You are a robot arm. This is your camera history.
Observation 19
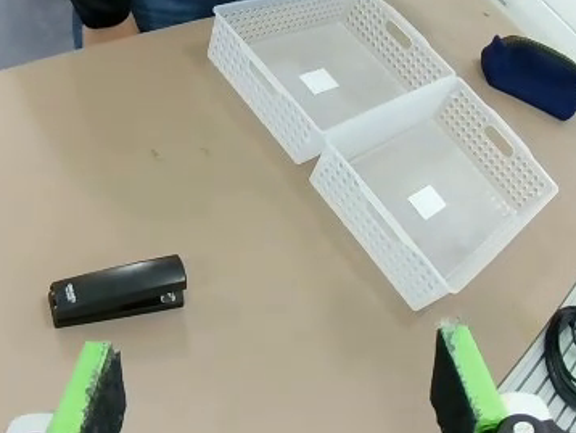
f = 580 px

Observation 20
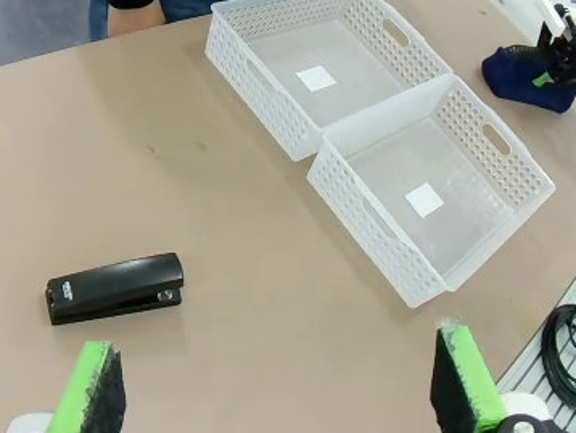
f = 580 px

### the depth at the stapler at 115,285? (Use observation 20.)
0.462 metres.

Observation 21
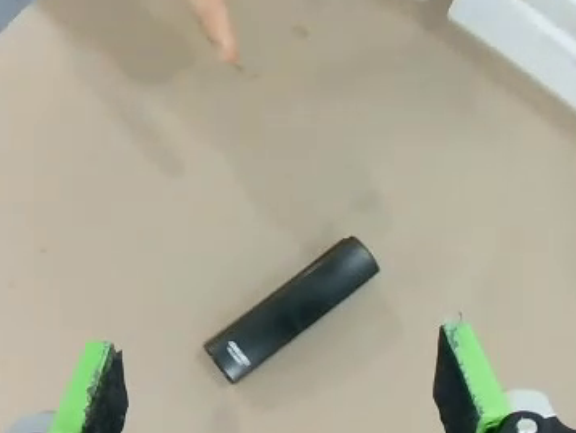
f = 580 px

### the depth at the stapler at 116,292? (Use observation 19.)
0.461 metres.

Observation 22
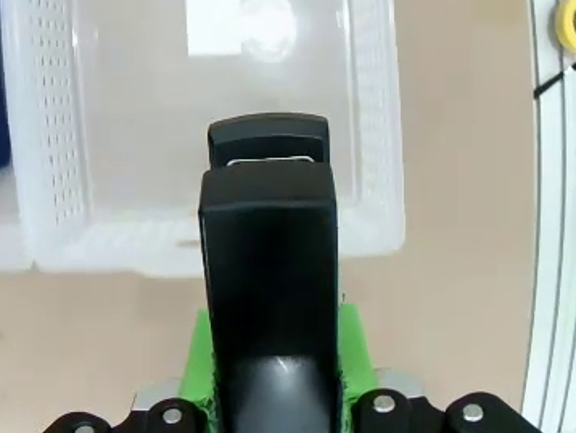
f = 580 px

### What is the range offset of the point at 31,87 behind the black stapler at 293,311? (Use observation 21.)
0.051 metres.

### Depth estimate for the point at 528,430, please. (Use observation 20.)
0.102 metres.

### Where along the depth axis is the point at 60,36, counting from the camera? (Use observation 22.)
0.344 metres.

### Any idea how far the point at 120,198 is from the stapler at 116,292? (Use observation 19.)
0.127 metres.

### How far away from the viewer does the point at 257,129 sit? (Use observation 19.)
0.677 metres.

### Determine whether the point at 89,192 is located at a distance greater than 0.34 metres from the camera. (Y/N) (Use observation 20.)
Y.

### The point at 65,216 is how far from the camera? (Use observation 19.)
0.522 metres.

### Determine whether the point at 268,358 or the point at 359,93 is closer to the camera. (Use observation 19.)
The point at 268,358.

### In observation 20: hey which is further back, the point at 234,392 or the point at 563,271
The point at 563,271.

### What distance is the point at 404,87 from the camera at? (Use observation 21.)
0.429 metres.

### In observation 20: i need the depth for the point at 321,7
0.803 metres.

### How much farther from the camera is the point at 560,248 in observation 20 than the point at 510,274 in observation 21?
0.388 metres.

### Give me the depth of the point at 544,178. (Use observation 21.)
0.430 metres.

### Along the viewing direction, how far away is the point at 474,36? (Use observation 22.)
0.389 metres.

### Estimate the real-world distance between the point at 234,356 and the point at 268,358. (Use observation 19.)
0.033 metres.

